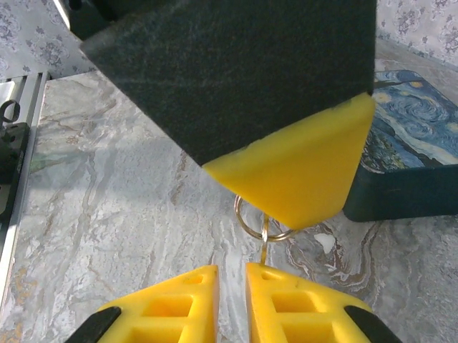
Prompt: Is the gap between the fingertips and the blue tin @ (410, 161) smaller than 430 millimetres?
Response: yes

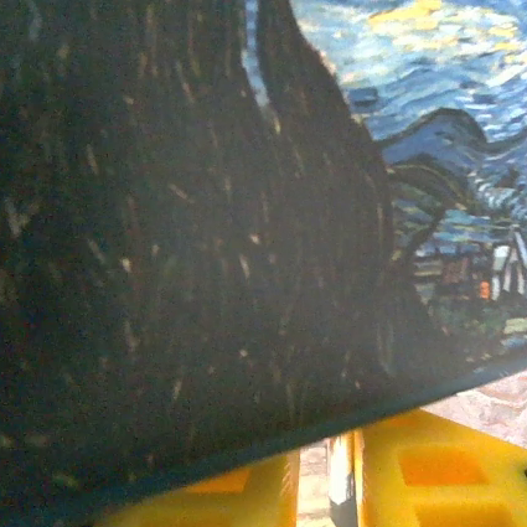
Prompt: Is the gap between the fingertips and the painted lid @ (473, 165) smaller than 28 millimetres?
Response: no

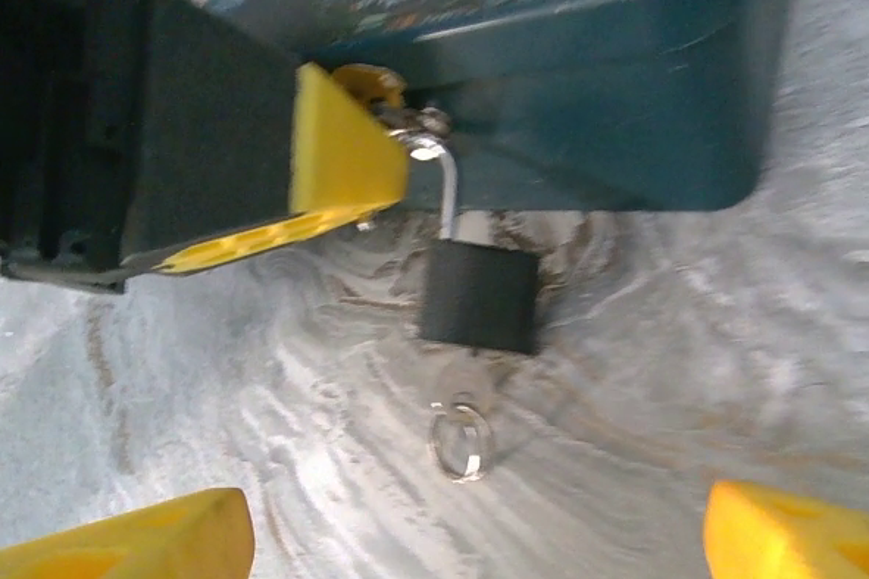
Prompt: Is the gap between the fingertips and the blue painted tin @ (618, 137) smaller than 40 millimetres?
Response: no

